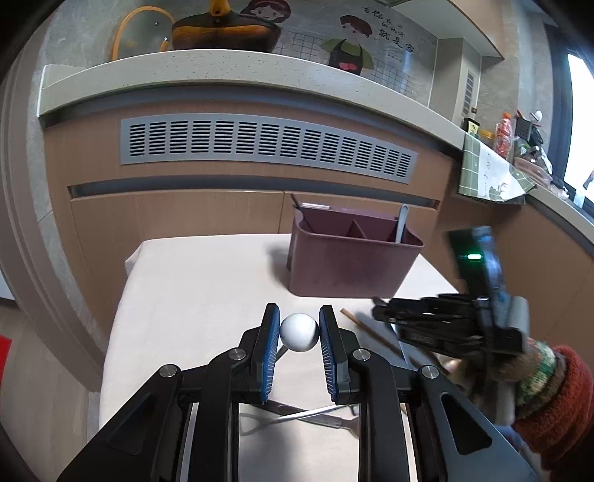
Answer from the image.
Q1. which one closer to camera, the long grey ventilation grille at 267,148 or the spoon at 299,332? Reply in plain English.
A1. Between the long grey ventilation grille at 267,148 and the spoon at 299,332, the one closer to the camera is the spoon.

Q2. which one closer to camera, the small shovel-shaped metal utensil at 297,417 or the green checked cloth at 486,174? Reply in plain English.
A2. Between the small shovel-shaped metal utensil at 297,417 and the green checked cloth at 486,174, the one closer to the camera is the small shovel-shaped metal utensil.

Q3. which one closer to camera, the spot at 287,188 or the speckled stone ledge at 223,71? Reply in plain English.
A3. Between the spot at 287,188 and the speckled stone ledge at 223,71, the one closer to the camera is the speckled stone ledge at 223,71.

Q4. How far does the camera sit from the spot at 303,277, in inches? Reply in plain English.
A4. The spot at 303,277 lies at roughly 11.7 inches from the camera.

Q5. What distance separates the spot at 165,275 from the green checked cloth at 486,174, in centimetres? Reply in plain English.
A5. The direct distance between the spot at 165,275 and the green checked cloth at 486,174 works out to 82.6 centimetres.

